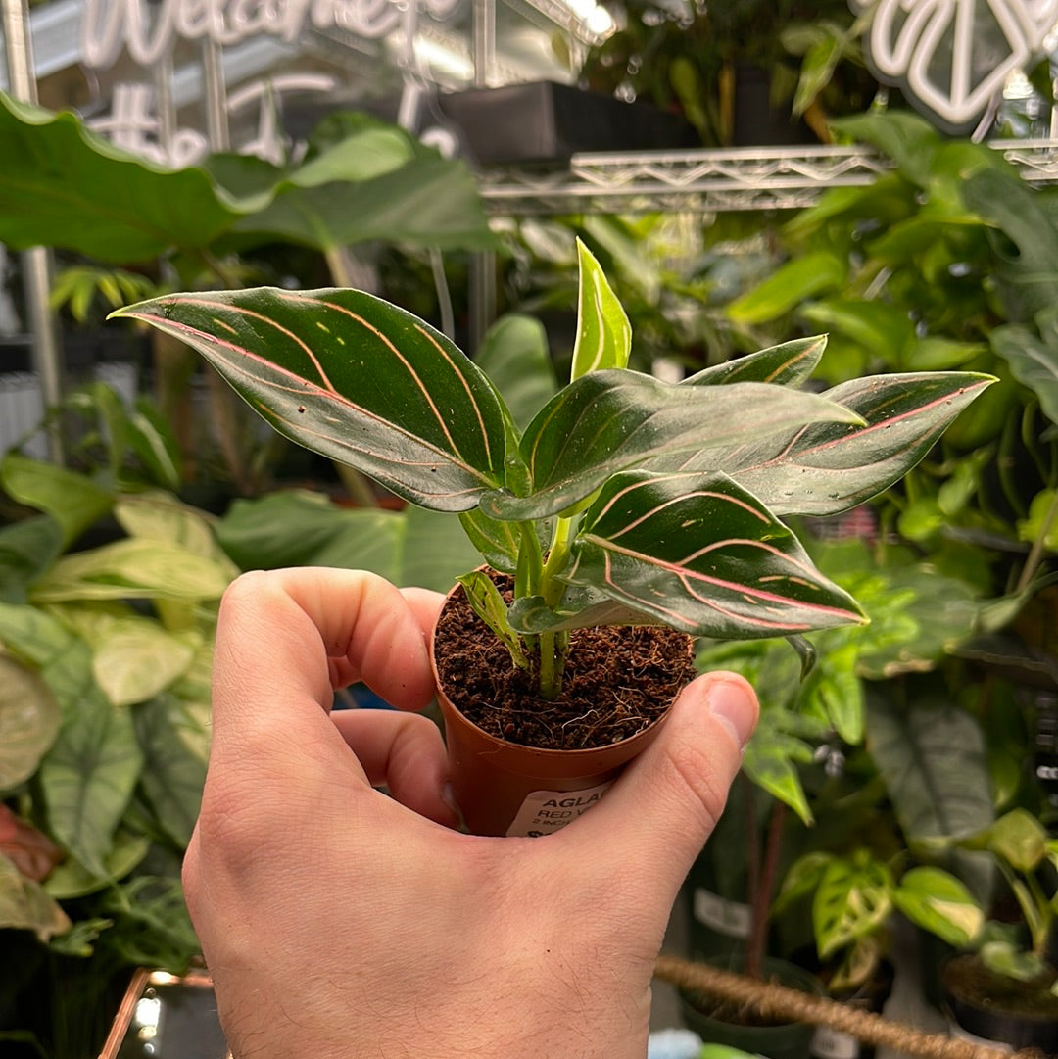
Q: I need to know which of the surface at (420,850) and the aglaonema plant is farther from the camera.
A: The surface at (420,850)
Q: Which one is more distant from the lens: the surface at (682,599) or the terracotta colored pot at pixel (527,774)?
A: The terracotta colored pot at pixel (527,774)
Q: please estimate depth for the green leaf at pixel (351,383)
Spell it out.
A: Twenty-six centimetres
